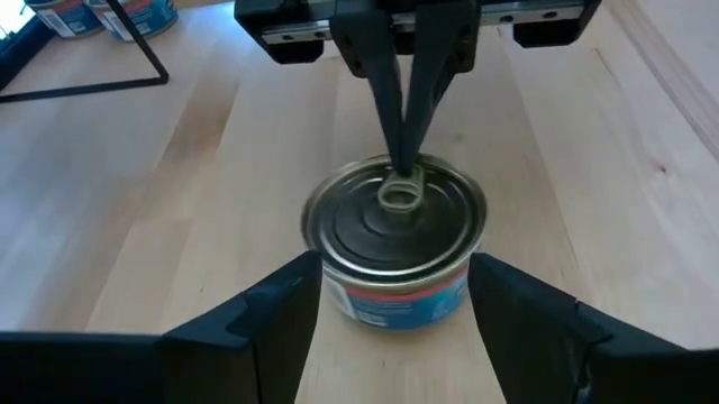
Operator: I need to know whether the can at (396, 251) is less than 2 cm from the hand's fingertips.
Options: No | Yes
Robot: No
